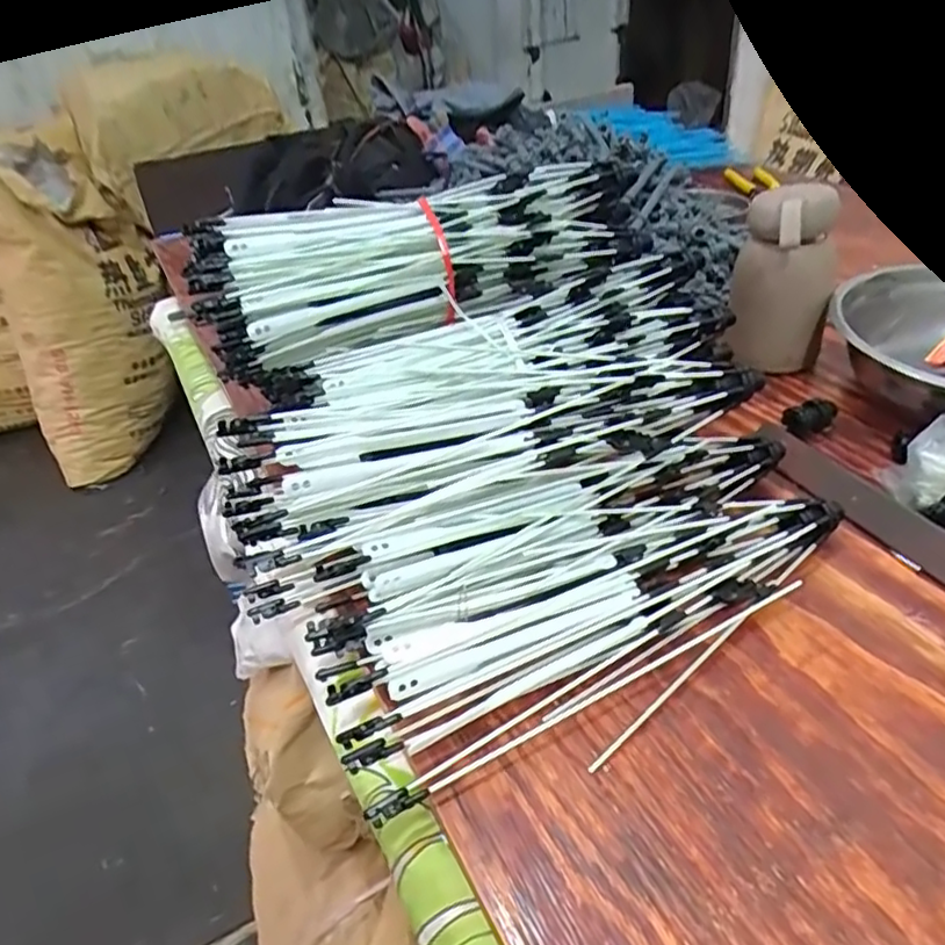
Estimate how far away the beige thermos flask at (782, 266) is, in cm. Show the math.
Endpoints: (804, 182), (765, 373)
Real span ≈ 15.9 cm
Span in pixels = √((804 − 765)² + (373 − 182)²) = 195 px
Focal length ≈ 700 px
Distance = focal length × real span ÷ span in pixels = 700 × 15.9 ÷ 195 = 57.1 cm
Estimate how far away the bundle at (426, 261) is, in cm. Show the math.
Endpoints: (189, 306), (615, 237)
Real span ≈ 31.4 cm
Span in pixels = √((615 − 189)² + (306 − 237)²) = 432 px
Distance = focal length × real span ÷ span in pixels = 700 × 31.4 ÷ 432 = 50.9 cm
